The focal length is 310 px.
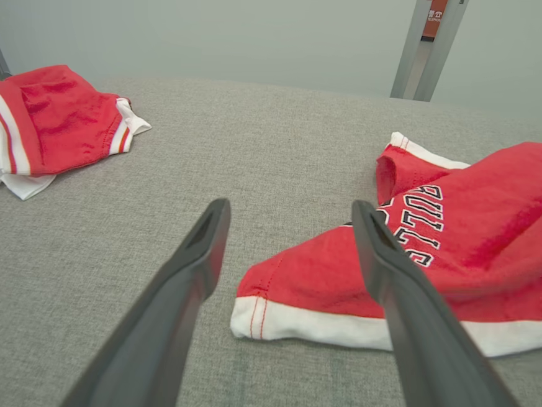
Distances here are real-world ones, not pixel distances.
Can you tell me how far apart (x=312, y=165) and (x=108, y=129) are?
0.18 metres

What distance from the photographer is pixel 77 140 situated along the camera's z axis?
0.26m

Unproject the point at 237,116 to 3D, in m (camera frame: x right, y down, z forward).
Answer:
(-0.036, -0.095, 0.327)

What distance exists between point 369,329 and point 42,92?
0.33 metres

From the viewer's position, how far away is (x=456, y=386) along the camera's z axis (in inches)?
2.10

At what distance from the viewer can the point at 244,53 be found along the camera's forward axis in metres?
0.67

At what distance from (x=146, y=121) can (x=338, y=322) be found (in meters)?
0.27

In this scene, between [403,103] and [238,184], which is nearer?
[238,184]

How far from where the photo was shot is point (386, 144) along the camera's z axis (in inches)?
11.57

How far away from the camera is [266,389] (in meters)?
0.15

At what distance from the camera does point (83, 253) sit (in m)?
0.20

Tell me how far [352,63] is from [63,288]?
67.1 cm

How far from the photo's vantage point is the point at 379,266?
0.08 meters

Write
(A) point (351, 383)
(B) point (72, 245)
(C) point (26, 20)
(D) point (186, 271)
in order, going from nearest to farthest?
1. (D) point (186, 271)
2. (A) point (351, 383)
3. (B) point (72, 245)
4. (C) point (26, 20)

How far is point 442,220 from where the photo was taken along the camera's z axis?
0.17 m

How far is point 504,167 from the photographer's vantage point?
0.19 m

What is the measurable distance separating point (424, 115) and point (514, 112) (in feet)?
1.72

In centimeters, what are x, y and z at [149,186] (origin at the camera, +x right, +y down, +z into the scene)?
(-9.5, -1.4, 23.9)

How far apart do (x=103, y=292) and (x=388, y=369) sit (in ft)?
0.53

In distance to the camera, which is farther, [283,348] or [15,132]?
[15,132]

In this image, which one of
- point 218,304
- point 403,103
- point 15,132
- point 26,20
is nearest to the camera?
point 218,304

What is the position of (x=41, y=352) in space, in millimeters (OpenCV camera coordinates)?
(-118, 76, 156)

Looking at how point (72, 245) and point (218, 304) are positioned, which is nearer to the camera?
point (218, 304)
